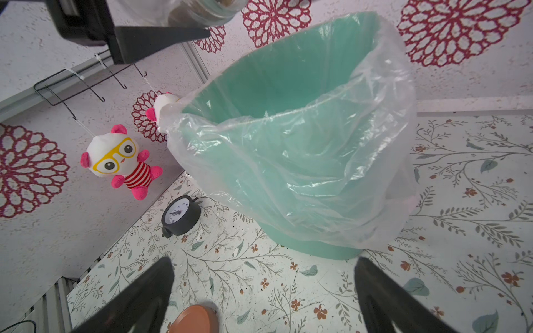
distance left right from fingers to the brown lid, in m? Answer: 0.108 m to the left
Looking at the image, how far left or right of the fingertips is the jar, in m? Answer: 0.073 m to the left
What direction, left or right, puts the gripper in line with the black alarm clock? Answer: left
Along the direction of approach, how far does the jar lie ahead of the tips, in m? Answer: 0.118 m
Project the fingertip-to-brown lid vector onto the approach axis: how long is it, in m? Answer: 0.096 m
